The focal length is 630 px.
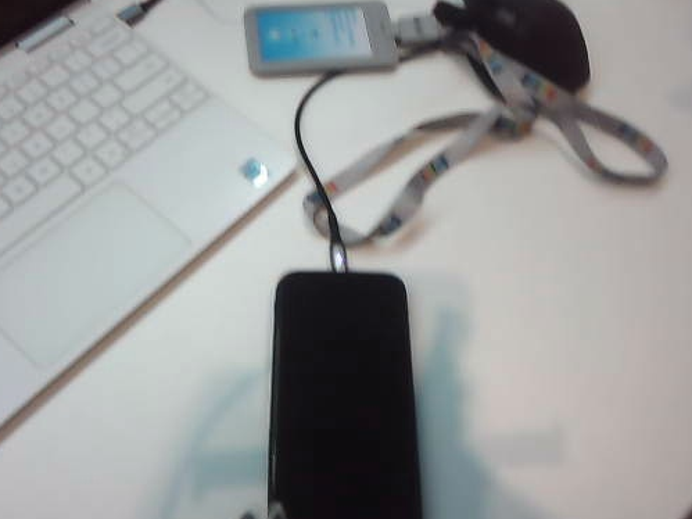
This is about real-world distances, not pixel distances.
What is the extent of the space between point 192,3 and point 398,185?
216 millimetres

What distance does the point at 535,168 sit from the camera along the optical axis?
452 millimetres

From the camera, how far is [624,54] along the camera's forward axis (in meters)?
0.511

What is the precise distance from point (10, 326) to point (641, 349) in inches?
14.94

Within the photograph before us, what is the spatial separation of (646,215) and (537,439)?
0.183 meters

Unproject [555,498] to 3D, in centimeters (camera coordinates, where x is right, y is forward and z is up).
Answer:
(11.7, 35.3, -13.4)

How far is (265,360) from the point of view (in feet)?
1.210

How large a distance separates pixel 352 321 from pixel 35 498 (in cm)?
19.7

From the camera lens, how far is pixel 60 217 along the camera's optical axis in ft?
1.272

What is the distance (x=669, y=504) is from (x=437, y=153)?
10.26 inches

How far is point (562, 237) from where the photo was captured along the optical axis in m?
0.429

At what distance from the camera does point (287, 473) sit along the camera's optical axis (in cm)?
33.3

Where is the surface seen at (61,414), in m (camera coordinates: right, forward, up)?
(-0.158, 0.343, -0.086)

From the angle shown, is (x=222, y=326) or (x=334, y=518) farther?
(x=222, y=326)

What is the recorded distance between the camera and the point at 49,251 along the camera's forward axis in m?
0.377

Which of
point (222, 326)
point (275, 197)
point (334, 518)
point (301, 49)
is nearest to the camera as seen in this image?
point (334, 518)

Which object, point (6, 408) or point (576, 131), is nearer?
point (6, 408)

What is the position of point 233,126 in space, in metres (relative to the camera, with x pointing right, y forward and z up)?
(-0.077, 0.433, 0.091)

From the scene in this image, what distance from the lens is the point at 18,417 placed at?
1.116 ft

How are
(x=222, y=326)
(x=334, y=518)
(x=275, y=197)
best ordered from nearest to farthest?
(x=334, y=518) < (x=222, y=326) < (x=275, y=197)

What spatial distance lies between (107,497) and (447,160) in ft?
0.989

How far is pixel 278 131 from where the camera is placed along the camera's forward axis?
0.443 metres

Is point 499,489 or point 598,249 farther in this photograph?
point 598,249
